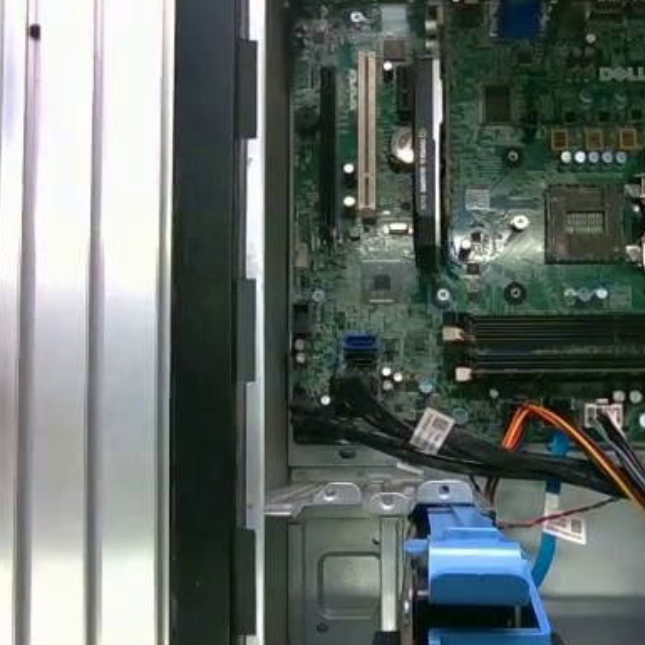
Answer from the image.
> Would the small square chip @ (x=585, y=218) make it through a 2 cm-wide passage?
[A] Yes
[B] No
[B]
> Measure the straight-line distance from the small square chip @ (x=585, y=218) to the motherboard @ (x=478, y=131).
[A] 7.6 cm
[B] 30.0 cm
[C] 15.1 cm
[A]
